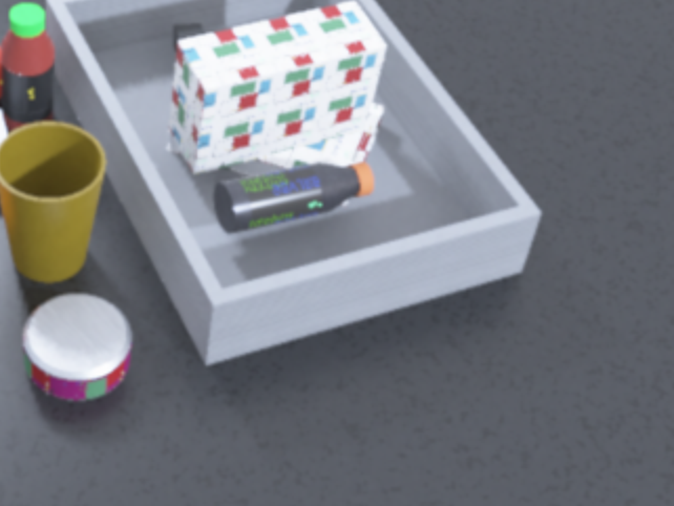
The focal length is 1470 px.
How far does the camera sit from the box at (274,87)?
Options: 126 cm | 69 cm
126 cm
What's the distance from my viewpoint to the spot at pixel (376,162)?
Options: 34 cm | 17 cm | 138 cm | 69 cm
138 cm
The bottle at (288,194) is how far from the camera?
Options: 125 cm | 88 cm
125 cm
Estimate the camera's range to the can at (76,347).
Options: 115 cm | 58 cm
115 cm
